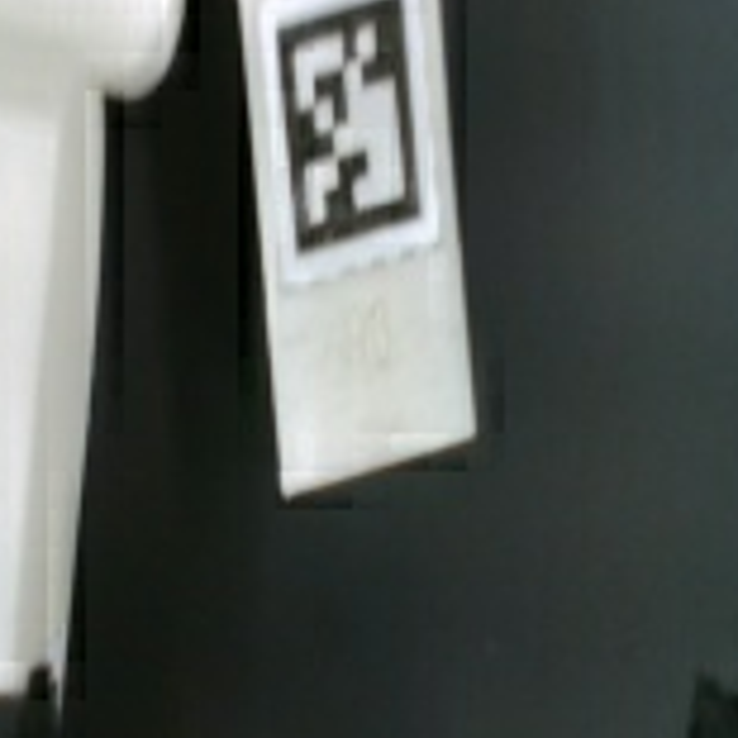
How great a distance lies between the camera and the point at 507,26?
0.487ft

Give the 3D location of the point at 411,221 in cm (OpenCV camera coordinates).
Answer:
(0.7, -1.3, 11.8)

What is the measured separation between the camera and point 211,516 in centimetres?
14.4

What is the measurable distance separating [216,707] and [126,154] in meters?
0.06

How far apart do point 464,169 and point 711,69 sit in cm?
5.0

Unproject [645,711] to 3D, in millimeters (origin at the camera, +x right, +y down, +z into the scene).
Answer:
(54, 38, 152)

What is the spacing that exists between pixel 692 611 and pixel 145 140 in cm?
11.9

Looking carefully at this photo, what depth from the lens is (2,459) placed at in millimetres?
112

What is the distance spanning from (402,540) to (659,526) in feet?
0.17

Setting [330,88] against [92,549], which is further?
[92,549]

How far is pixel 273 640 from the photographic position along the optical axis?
14.5 centimetres

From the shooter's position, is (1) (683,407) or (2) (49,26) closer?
(2) (49,26)

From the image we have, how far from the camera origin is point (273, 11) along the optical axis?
0.379 ft

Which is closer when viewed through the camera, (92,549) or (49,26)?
(49,26)

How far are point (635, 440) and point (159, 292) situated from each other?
94mm

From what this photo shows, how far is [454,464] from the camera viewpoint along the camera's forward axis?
14.8 centimetres

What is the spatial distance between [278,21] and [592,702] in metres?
0.10

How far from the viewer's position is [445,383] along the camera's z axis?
0.389ft

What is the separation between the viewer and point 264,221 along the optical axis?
0.12 metres

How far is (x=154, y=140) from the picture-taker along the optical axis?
0.466 ft

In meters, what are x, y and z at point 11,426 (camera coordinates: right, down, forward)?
(-0.055, 0.005, 0.112)
